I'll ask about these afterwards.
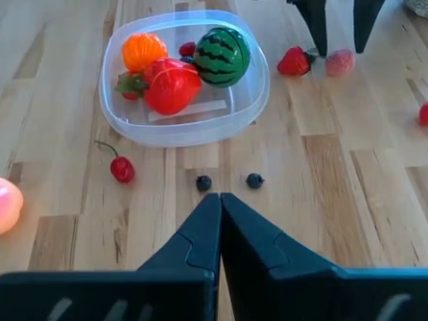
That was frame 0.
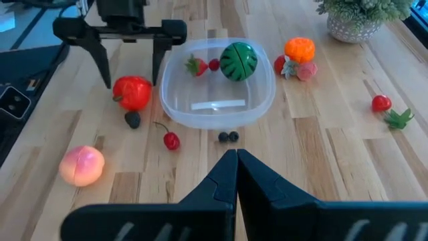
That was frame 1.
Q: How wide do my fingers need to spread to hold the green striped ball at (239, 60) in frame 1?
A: 0.060 m
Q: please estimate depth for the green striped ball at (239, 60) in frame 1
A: 0.336 m
